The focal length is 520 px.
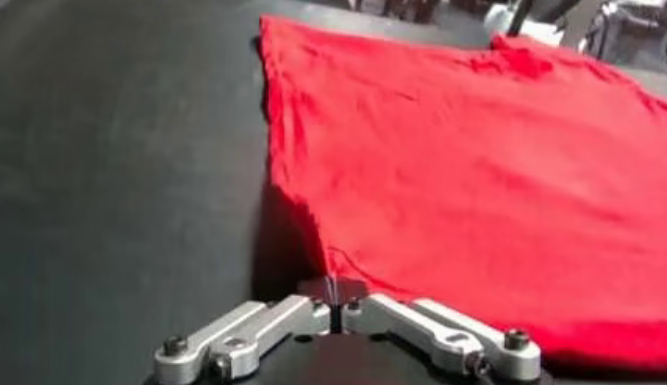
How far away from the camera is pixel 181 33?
1.567ft

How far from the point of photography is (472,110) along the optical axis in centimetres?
49.6

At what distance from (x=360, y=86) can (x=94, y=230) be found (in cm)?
28.0

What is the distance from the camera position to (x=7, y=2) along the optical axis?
0.444 metres

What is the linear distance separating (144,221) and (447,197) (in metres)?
0.206

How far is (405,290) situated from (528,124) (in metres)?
0.286

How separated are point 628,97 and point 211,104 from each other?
512 millimetres

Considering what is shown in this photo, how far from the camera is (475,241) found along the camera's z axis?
33.7 centimetres

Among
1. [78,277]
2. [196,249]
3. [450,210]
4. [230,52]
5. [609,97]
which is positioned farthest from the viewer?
[609,97]

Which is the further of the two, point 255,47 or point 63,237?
point 255,47

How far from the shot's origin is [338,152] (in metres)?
0.379

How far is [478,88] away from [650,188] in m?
0.182

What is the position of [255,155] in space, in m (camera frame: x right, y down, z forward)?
(-0.054, -0.025, 0.351)

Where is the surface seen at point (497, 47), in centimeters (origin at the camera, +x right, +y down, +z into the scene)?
(20.9, -18.5, 65.7)

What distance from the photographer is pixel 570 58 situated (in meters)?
0.671

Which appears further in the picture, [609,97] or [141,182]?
[609,97]

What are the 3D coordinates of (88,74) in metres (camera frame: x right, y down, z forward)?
(-0.190, -0.091, 0.383)

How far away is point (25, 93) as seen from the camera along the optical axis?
13.49 inches

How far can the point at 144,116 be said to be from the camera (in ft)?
1.169

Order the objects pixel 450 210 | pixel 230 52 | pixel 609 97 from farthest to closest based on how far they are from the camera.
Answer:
pixel 609 97 → pixel 230 52 → pixel 450 210

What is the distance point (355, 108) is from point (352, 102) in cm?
1.1

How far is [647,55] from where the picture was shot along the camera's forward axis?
3.389m

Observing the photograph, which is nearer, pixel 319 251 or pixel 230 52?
pixel 319 251
